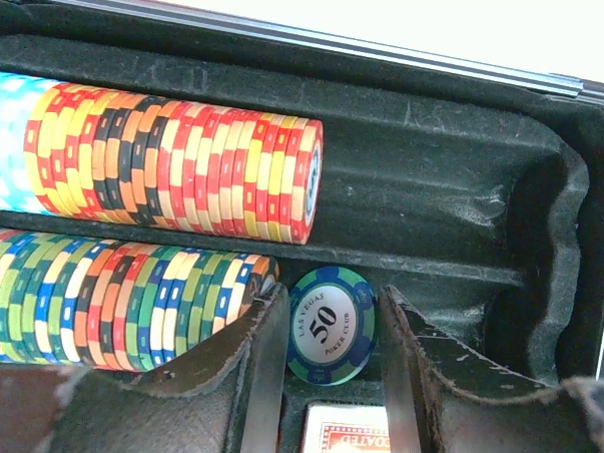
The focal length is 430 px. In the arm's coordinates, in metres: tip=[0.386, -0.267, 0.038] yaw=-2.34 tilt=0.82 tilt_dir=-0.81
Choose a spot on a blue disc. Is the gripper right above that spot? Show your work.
Blue disc: at (332, 296)
Where the gripper would land: (331, 296)
Offset right in the picture ≈ -0.001 m
Offset up in the picture ≈ 0.002 m
Picture right, in the arm's axes = (cos(yaw), sin(yaw)) = (cos(-2.34), sin(-2.34)) = (-0.696, -0.718)
Picture up, in the arm's axes = (-sin(yaw), cos(yaw)) = (0.718, -0.696)
Move = offset right · picture right + offset up · picture up = -0.001 · (-0.696, -0.718) + 0.002 · (0.718, -0.696) = (0.002, -0.001) m
New position = tip + move = (0.386, -0.267) + (0.002, -0.001) = (0.388, -0.268) m
Length of the move = √(0.002² + (-0.001)²) = 0.002 m
Lined up (within 0.02 m)? 0.002 < 0.02, so yes
